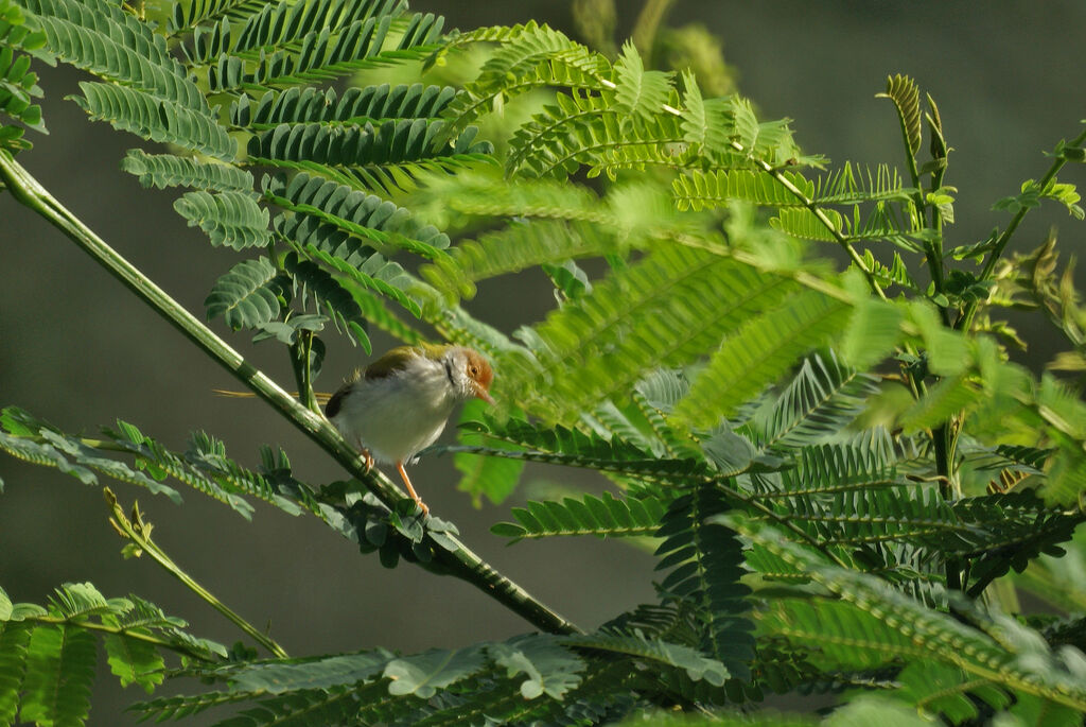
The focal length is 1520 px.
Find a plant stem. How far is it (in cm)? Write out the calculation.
Pixel: (174, 570)
Edges: (102, 491), (284, 656)
Span in pixels = √((284 − 102)² + (656 − 491)²) = 246 px
Actual span ≈ 11.5 cm
Depth = focal length × actual span ÷ span in pixels = 1520 × 11.5 ÷ 246 = 71.1 cm
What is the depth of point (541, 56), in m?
0.565
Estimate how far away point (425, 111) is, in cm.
66.4
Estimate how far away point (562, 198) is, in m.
0.483
